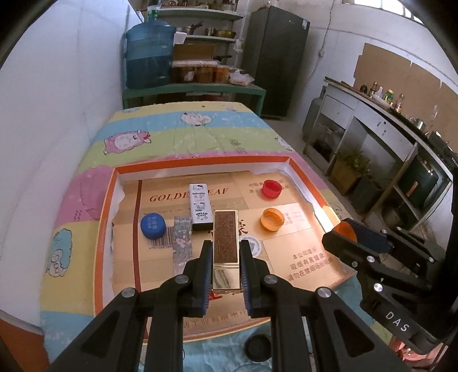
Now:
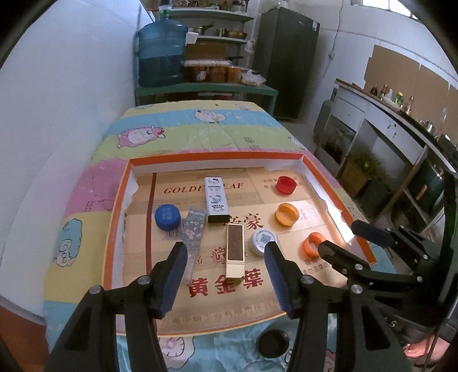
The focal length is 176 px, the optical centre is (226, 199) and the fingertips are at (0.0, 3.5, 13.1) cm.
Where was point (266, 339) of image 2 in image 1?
[253, 343]
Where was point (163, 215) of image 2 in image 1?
[149, 224]
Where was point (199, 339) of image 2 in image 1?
[188, 345]
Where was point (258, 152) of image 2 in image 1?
[243, 156]
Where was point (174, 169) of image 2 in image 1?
[159, 176]
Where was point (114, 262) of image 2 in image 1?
[104, 272]
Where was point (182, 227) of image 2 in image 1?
[168, 236]
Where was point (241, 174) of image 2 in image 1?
[226, 179]
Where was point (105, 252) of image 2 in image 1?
[94, 261]
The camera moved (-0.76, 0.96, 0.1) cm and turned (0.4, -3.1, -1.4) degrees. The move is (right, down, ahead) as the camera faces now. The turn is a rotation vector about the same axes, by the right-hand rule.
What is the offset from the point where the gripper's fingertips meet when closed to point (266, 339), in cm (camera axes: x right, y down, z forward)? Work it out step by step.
Same point in image 1: (253, 343)
Lens distortion: too large to triangulate
Depth by eye ≈ 11.7 cm
Right of the camera ≈ 3.5 cm
Down from the camera ≈ 12.4 cm
Offset = (right, down, depth) - fingertips = (3.5, 12.4, 11.7) - (0.0, 3.5, 13.1) = (3.5, 8.9, -1.4) cm
Would the fingertips close on that exact spot? no
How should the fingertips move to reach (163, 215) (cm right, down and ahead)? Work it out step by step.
Same point in image 1: (149, 224)
Lens distortion: small
With the camera's turn undone = (149, 224) rotated by (-0.4, 3.1, 1.4) degrees = (159, 223)
Disparity in y = 223 - 215 = 8 px, too small to triangulate
Depth by eye ≈ 18.3 cm
Right of the camera ≈ -6.9 cm
Down from the camera ≈ 1.6 cm
Offset = (right, down, depth) - fingertips = (-6.9, 1.6, 18.3) - (0.0, 3.5, 13.1) = (-6.9, -1.9, 5.2) cm
Would the fingertips close on that exact spot? no
